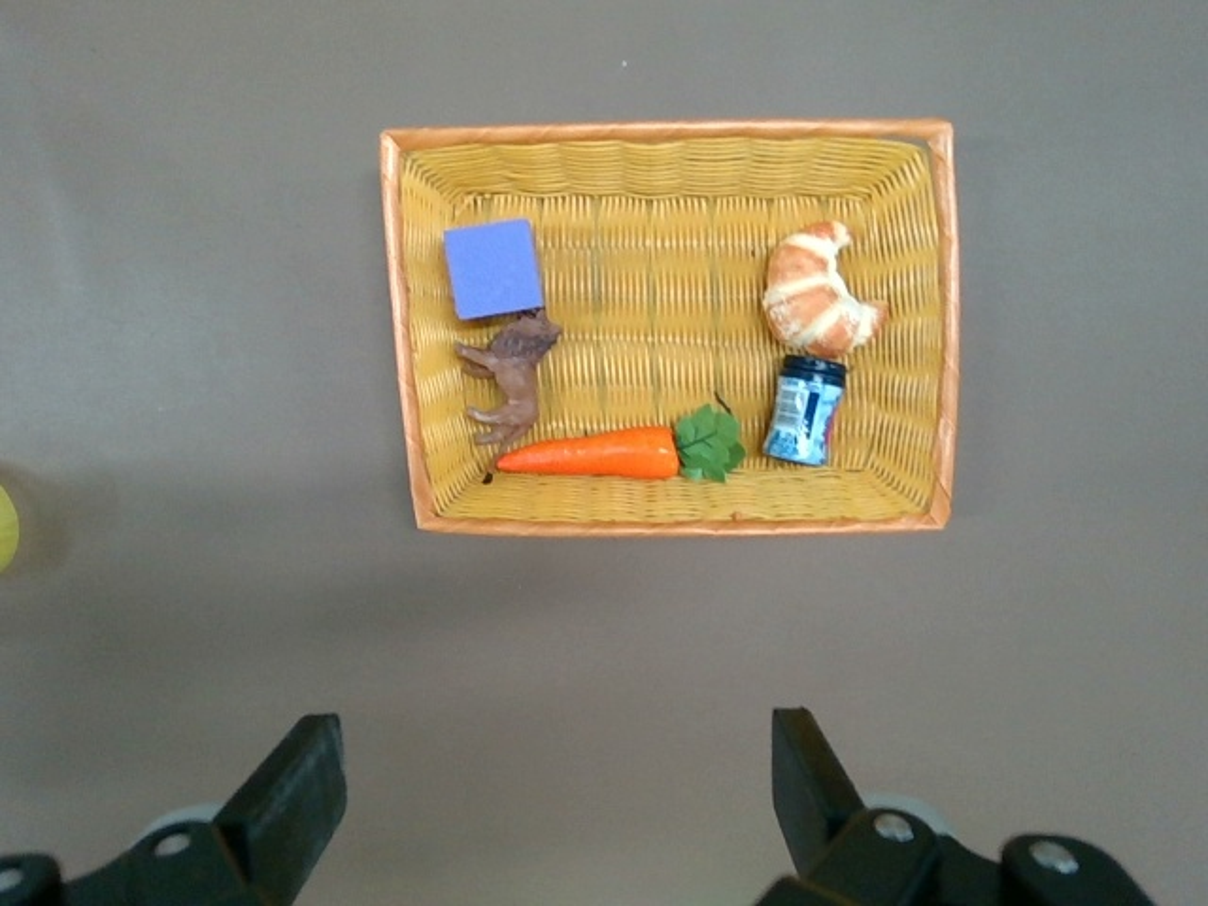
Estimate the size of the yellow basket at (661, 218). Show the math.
Real size ≈ 39.5 cm
Edge pixels: (395, 333), (958, 324)
Size in the image = sqrt((958 - 395)^2 + (333 - 324)^2) = 563 px
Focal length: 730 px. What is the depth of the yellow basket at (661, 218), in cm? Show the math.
Depth = focal length * real size / size in the image = 730 * 39.5 / 563 = 51.2 cm
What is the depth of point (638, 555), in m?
0.597
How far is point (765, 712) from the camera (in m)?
0.614
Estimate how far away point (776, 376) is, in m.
0.573
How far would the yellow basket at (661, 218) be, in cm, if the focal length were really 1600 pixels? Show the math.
Depth = focal length * real size / size in the image = 1600 * 39.5 / 563 = 112.3 cm
